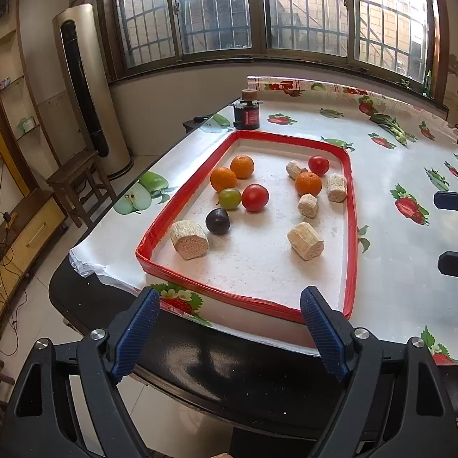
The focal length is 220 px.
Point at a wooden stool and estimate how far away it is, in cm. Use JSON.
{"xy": [80, 162], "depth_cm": 117.3}
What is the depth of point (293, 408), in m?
0.119
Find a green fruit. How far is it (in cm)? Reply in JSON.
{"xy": [229, 197], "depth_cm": 25.7}
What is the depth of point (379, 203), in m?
0.265
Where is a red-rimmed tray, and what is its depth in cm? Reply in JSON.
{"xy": [188, 199], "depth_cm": 27.5}
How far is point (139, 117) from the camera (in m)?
1.703
